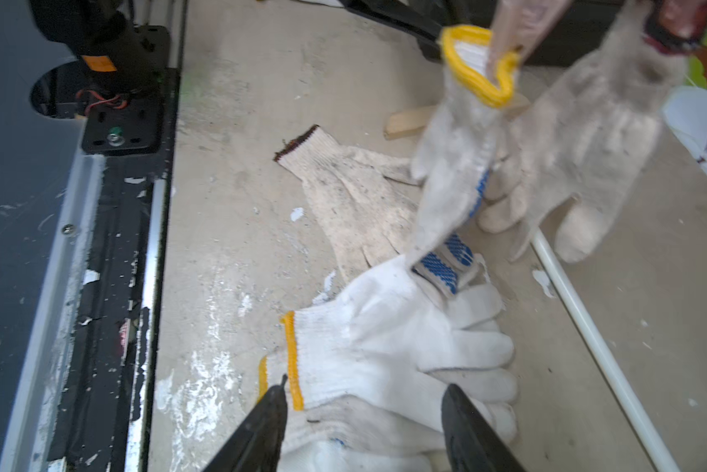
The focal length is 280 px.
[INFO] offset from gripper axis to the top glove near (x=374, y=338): 0.4 in right, 3.4 in down
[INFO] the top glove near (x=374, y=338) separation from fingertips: 5.6 in
